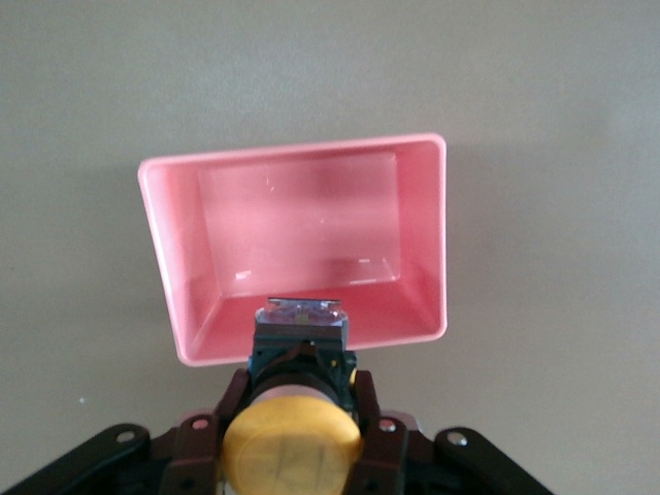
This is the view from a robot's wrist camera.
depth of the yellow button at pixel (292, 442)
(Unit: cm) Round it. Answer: 10 centimetres
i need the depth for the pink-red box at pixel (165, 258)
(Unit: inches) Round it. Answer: 8 inches
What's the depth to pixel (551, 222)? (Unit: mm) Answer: 283 millimetres
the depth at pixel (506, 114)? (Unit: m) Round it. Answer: 0.26 metres
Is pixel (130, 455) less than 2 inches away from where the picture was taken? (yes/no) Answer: no
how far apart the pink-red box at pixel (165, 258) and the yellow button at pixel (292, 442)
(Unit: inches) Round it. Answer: 5 inches
